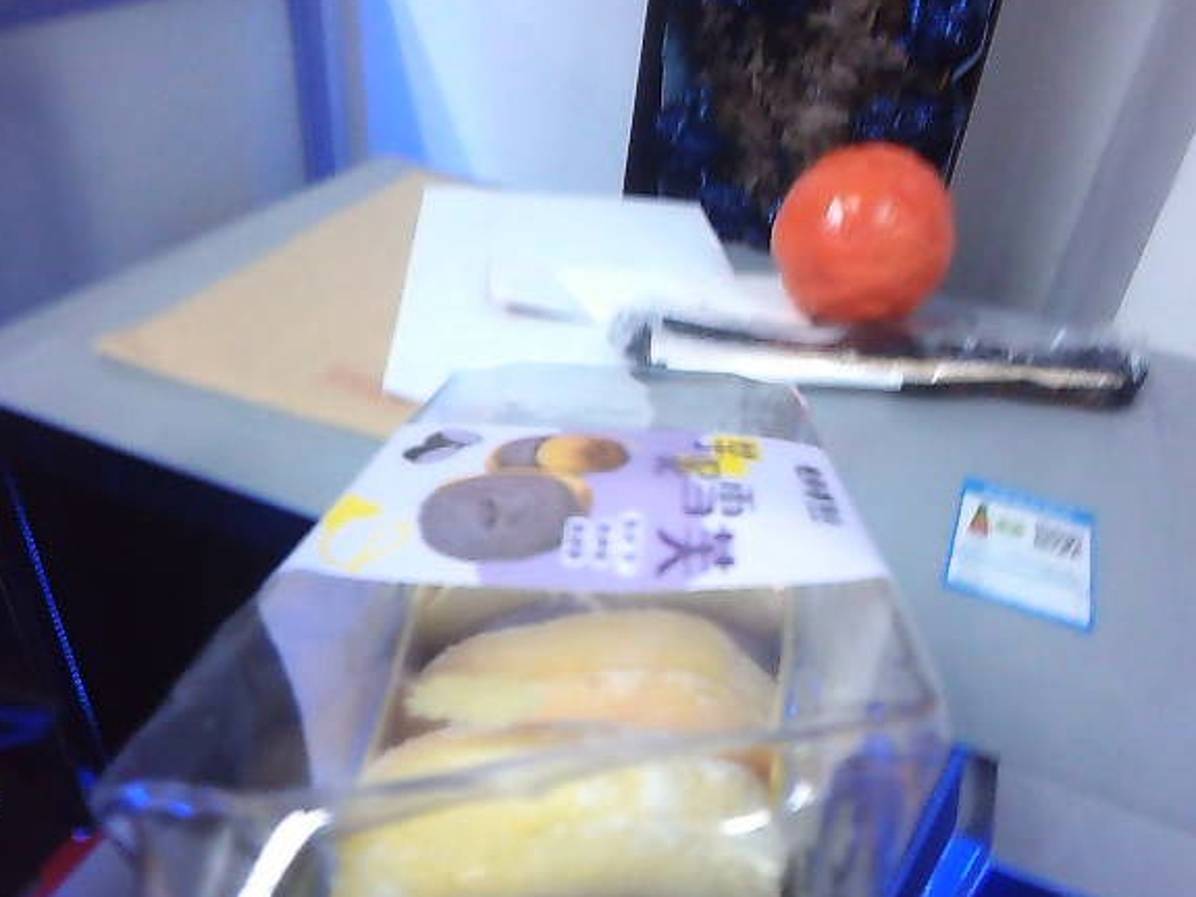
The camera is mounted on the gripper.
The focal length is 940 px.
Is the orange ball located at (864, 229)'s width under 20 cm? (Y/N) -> Y
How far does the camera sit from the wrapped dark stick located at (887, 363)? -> 38.4 cm
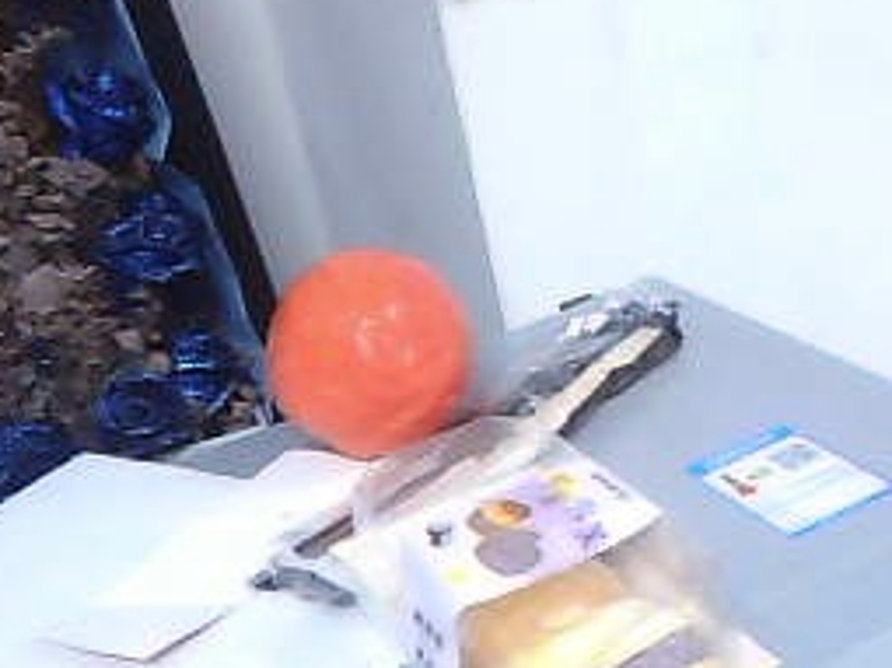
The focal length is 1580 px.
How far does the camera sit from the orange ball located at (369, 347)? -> 57.0 cm
